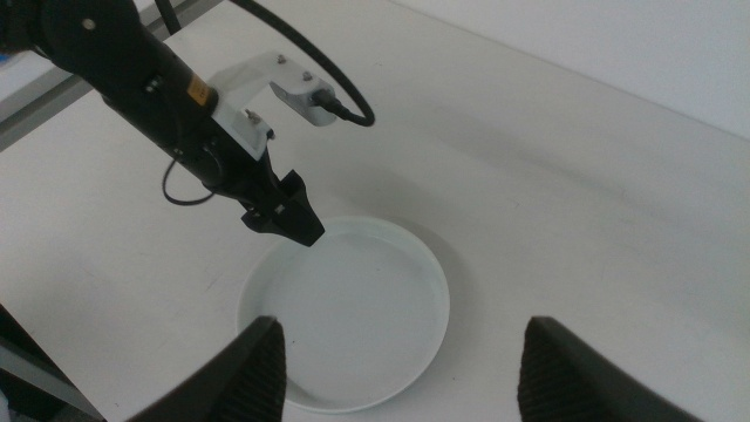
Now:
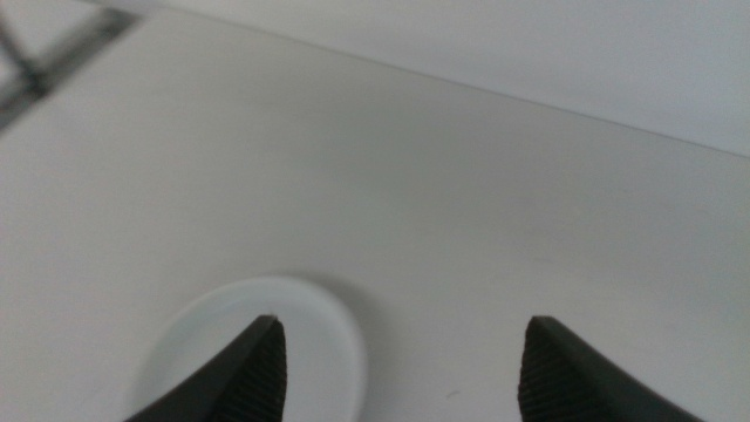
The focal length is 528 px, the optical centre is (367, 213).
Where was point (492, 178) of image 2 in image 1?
[601, 159]
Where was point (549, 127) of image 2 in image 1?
[668, 118]
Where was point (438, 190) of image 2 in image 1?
[544, 163]
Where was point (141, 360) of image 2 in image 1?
[250, 269]
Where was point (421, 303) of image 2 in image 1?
[512, 263]
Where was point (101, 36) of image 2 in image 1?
out of view
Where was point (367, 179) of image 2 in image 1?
[474, 143]
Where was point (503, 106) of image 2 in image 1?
[623, 91]
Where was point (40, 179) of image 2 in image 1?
hidden
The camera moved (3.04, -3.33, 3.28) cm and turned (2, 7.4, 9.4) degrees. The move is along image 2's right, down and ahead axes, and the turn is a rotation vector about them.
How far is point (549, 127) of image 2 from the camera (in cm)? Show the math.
In image 1: (668, 118)
Lens distortion: small
Without the rotation = (668, 118) rotated by (-2, -7.4, -9.4) degrees = (566, 103)
Parallax in y = 103 − 127 = -24 px
Pixels from centre = 103 − 213 = -110 px
Depth = (focal length × move down − pixels from centre × move ahead) / parallax = (528 × (-3.33) − (-110) × 3.28) / (-24) = (-1758.24 − (-360.8)) / (-24) = -1397.44 / (-24) = 58.2 cm
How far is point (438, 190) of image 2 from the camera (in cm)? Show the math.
In image 1: (544, 163)
Lens distortion: small
Without the rotation = (544, 163) rotated by (-2, -7.4, -9.4) degrees = (462, 161)
Parallax in y = 161 − 190 = -29 px
Pixels from centre = 161 − 213 = -52 px
Depth = (focal length × move down − pixels from centre × move ahead) / parallax = (528 × (-3.33) − (-52) × 3.28) / (-29) = (-1758.24 − (-170.56)) / (-29) = -1587.68 / (-29) = 54.7 cm
